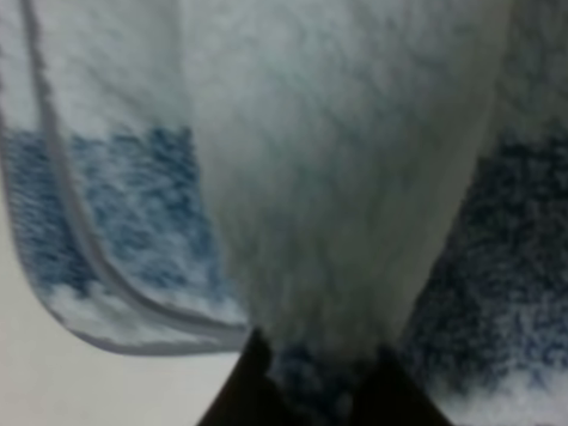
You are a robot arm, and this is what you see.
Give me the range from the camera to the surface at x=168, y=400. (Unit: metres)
Roughly 0.211 m from the viewpoint.
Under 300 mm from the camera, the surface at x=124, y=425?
Yes
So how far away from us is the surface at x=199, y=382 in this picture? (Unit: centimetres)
Approximately 20.8 cm.
